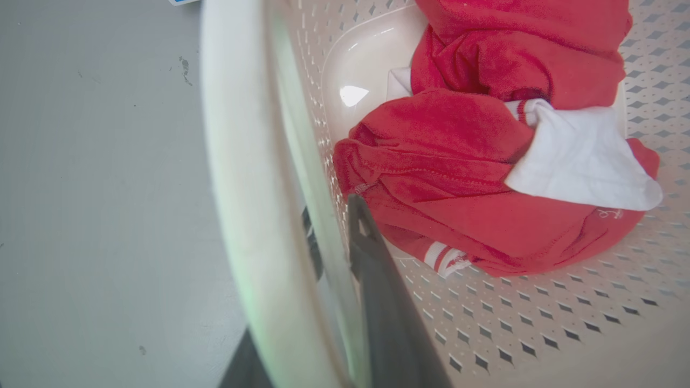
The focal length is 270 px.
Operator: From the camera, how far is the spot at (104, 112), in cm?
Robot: 34 centimeters
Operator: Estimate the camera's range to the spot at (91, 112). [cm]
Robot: 34 centimeters
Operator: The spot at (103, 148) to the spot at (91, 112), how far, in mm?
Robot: 50 millimeters
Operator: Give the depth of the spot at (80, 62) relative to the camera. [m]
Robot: 0.35 meters
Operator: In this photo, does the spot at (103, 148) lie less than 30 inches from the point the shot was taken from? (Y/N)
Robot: Y
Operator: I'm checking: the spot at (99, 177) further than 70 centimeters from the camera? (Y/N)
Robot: N
